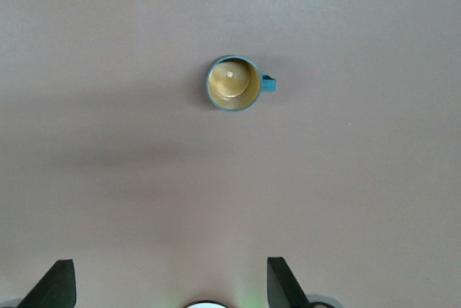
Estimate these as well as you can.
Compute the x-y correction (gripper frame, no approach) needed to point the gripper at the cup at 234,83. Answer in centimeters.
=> right: 8.6 / up: 11.9
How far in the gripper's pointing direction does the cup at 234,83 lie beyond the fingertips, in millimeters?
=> 418
